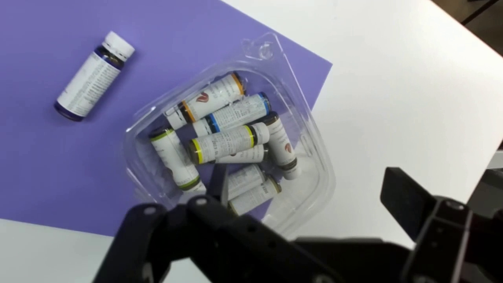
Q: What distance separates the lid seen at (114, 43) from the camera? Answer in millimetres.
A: Roughly 231 millimetres
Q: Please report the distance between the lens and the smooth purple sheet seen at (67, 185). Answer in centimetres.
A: Roughly 27.3 centimetres
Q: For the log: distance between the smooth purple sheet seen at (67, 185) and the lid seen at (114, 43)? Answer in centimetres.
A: Roughly 14.2 centimetres
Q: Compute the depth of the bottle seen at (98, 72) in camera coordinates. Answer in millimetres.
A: Roughly 229 millimetres
